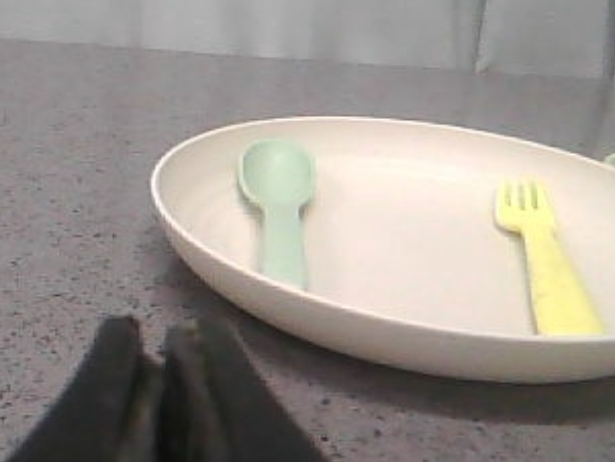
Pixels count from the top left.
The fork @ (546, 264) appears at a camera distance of 41.0 centimetres.
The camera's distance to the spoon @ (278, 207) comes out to 43.2 centimetres.
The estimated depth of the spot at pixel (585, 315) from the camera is 36.9 centimetres.
